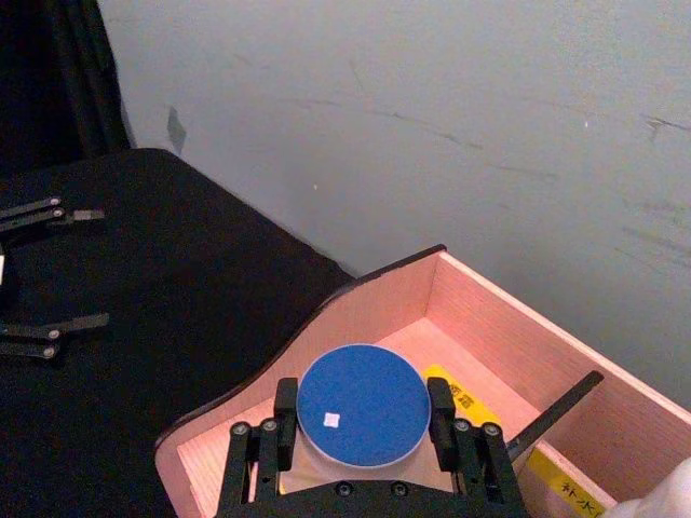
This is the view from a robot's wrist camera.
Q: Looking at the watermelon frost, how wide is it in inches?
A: 1.8
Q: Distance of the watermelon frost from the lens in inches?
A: 5.7
